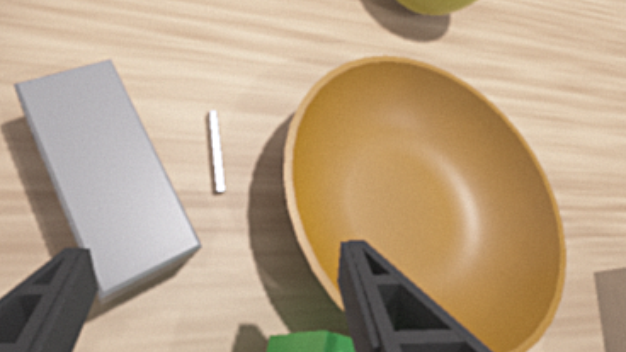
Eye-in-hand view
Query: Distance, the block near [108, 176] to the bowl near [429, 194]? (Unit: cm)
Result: 14.6
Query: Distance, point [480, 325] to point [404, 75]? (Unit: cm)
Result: 11.1
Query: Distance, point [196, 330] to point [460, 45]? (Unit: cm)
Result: 22.1
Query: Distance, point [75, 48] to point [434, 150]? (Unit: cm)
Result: 17.5
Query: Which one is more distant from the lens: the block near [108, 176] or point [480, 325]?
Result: point [480, 325]
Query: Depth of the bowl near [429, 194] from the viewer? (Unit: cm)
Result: 21.9
